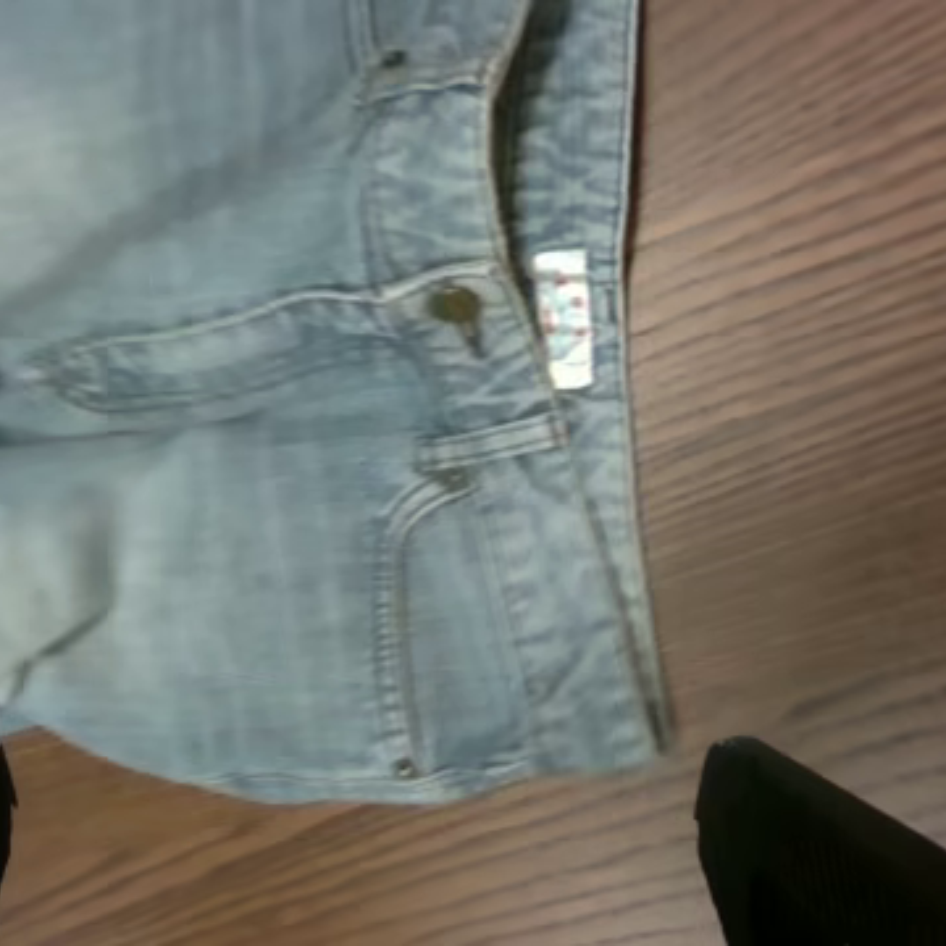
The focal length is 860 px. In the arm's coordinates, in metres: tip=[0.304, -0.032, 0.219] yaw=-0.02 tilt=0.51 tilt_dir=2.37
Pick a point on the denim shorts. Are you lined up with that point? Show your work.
Denim shorts: at (153, 264)
Spot straight below the gripper: (596, 521)
Gap right in the picture ~ -0.182 m
Gap up in the picture ~ 0.098 m
Picture right, in the arm's axes = (cos(yaw), sin(yaw)) = (cos(-0.02), sin(-0.02)) = (1.000, -0.020)
Picture up, in the arm's axes = (-sin(yaw), cos(yaw)) = (0.020, 1.000)
Move = gap right * picture right + gap up * picture up = -0.182 * (1.000, -0.020) + 0.098 * (0.020, 1.000) = (-0.180, 0.102) m
New position = tip + move = (0.304, -0.032) + (-0.180, 0.102) = (0.124, 0.070) m
Distance to move = sqrt((-0.180)**2 + 0.102**2) = 0.207 m
Lined up (within 0.02 m)? 0.207 >= 0.02, so no
